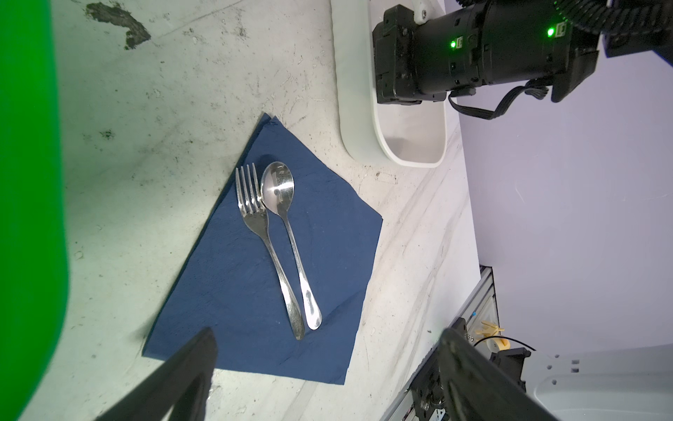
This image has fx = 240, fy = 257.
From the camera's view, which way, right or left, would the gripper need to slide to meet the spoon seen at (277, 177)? left
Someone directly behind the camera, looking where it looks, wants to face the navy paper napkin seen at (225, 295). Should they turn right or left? left
